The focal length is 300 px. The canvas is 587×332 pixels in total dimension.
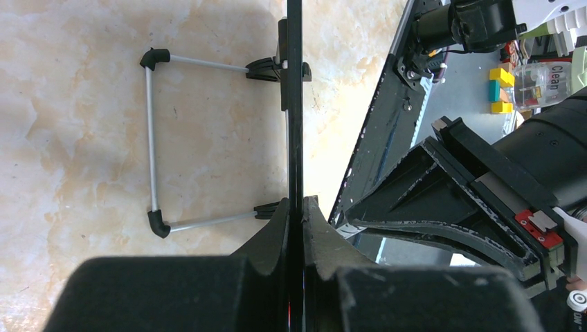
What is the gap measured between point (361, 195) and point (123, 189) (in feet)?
0.993

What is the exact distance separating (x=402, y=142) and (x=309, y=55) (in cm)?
22.5

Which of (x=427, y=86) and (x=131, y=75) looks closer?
(x=131, y=75)

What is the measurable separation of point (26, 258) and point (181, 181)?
0.116 meters

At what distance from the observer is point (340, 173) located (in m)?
0.404

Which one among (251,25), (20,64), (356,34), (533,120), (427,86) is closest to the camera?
(533,120)

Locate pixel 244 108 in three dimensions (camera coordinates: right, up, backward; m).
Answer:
(-0.056, 0.059, -0.308)

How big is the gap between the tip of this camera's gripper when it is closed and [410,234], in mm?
104

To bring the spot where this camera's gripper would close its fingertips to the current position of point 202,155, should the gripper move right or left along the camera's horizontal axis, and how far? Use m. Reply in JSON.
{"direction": "left", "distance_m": 0.090}

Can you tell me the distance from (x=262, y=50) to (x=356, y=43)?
161mm

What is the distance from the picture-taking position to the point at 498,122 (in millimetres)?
779

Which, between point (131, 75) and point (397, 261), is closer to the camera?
point (131, 75)

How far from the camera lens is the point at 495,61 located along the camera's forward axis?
0.751 metres

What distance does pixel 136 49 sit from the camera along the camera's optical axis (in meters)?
0.243

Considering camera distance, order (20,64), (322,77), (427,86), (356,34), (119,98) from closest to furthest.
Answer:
(20,64) → (119,98) → (322,77) → (356,34) → (427,86)

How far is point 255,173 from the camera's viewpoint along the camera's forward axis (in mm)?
319

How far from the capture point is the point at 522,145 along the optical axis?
169mm

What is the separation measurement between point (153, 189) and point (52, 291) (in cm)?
9.8

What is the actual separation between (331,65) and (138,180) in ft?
0.871

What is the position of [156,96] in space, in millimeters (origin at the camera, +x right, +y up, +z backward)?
(-121, 59, -254)

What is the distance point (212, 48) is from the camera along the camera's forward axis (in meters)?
0.284

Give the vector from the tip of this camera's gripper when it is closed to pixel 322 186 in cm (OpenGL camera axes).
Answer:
(3.0, -0.7, -23.3)

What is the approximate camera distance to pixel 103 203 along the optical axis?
0.232m

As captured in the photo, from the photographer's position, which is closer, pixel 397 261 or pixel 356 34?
pixel 356 34

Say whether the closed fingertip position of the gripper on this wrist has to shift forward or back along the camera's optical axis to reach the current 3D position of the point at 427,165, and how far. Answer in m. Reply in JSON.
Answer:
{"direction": "forward", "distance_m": 0.055}

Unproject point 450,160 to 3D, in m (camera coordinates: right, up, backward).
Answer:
(0.095, 0.003, -0.185)

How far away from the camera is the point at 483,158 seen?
0.166 m
